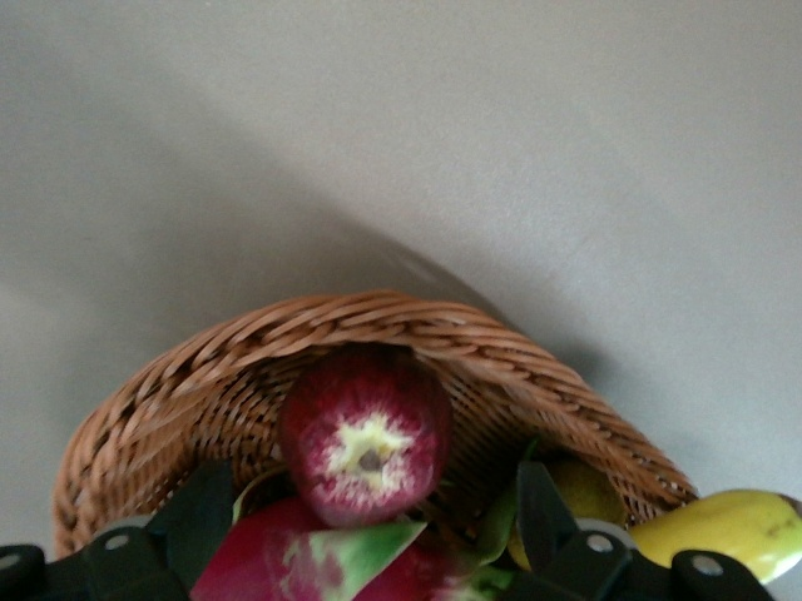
Input: Drawing a vertical divider line midway between the apple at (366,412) and the banana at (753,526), which side of it is the apple on, right or left?
Output: left
Input: If I'm facing the camera, should I look to my left or right of the banana to find the apple?
Output: right
Input: Scrolling through this picture from its lower end, which of the apple or the banana do you come across first?
Output: the banana
